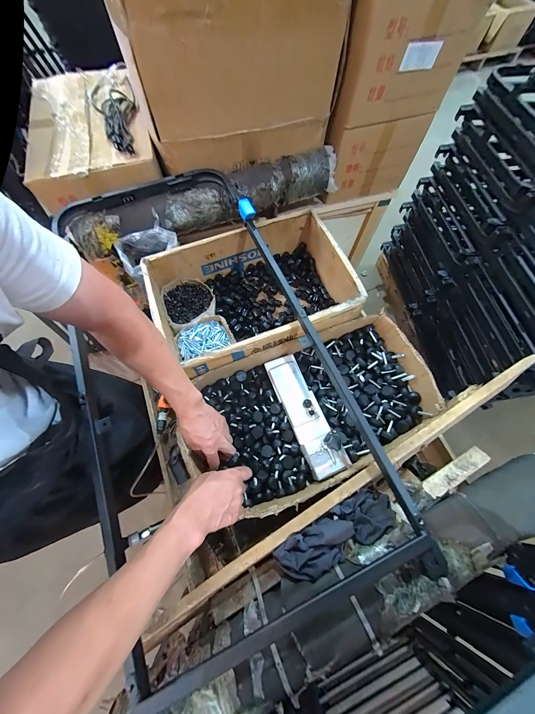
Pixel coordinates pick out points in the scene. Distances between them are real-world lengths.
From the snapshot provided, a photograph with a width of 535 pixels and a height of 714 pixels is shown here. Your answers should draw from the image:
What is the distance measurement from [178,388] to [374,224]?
3.854 feet

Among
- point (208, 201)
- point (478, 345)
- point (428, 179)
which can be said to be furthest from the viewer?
point (428, 179)

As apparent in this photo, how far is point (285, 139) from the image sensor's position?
0.806m

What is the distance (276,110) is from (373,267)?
119.1cm

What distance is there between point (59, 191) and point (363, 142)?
3.121ft

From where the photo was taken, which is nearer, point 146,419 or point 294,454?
point 294,454

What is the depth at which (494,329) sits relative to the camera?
0.935 meters

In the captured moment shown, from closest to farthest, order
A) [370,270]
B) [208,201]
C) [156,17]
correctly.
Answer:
1. [156,17]
2. [208,201]
3. [370,270]

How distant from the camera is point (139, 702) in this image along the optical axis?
1.077 feet

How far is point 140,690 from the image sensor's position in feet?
1.102

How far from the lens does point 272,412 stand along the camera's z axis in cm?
64.3

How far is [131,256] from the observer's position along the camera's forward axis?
2.652 ft

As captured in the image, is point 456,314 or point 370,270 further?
point 370,270

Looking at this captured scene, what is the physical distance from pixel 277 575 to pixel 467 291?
1209mm

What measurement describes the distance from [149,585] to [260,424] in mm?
369

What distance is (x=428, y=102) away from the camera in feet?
2.548

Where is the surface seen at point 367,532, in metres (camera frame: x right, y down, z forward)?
(0.180, 0.317, 0.449)

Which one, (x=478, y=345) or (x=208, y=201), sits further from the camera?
(x=478, y=345)

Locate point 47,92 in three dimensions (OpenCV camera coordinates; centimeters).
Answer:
(-72.4, -86.9, 82.1)

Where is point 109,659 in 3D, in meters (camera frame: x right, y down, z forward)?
(-0.158, 0.302, 0.249)

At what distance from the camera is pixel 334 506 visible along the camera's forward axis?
461 mm

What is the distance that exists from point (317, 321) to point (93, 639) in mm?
610

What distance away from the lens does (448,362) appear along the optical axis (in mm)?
1248
